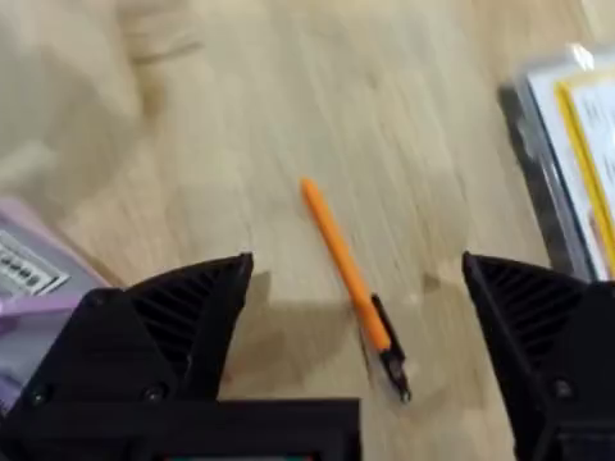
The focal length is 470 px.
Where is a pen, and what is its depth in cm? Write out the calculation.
Position in the image: (376, 322)
Opposite edges: (310, 180), (410, 399)
Span in the image = √((410 - 310)² + (399 - 180)²) = 241 px
Physical span ≈ 14.9 cm
Distance from the camera = focal length × physical span / span in the image = 470 × 14.9 / 241 = 29.1 cm
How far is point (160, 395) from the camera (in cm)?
13.1
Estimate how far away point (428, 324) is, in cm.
29.7
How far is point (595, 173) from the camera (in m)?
0.290
